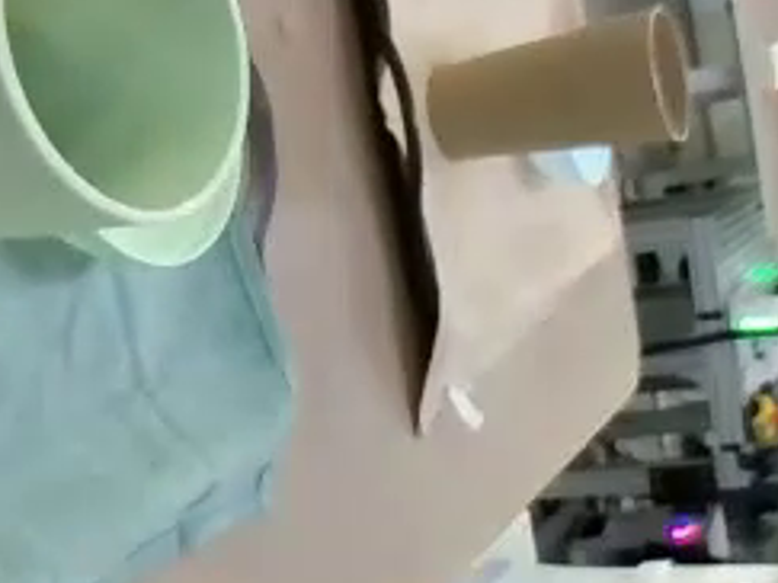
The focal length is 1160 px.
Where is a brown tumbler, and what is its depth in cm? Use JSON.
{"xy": [606, 81], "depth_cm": 69.8}
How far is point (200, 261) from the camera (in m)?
0.515
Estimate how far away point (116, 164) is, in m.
0.291
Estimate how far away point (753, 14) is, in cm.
228.2
